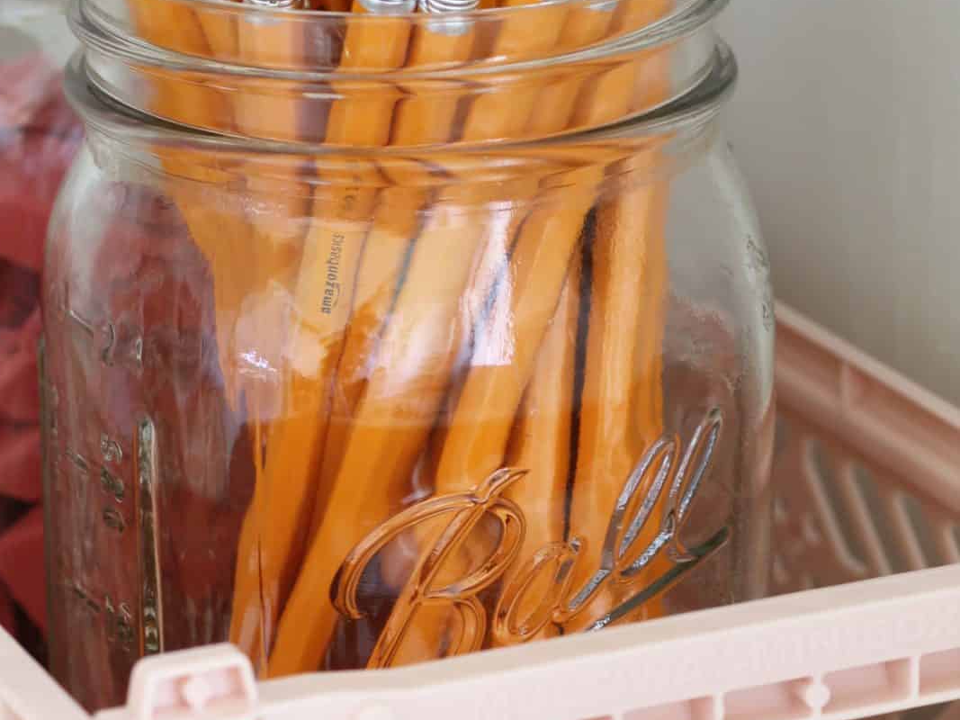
1. how far away is the pencil bundle from the camera in this shot
(A) 283 millimeters
(B) 575 millimeters
B
2. Need depth of the glass jar mouth at (443, 99) from the camera.
(A) 959 millimeters
(B) 2745 millimeters
(C) 1623 millimeters
(D) 567 millimeters
D
3. I'd like to know the distance between the jar with pencils at (410, 356) and the pencil bundle at (419, 177).
(A) 23 millimeters
(B) 78 millimeters
(C) 143 millimeters
(D) 42 millimeters
A
4. Point (148, 171) is how far from the camera?
(A) 372 millimeters
(B) 143 millimeters
(C) 599 millimeters
(D) 230 millimeters
C
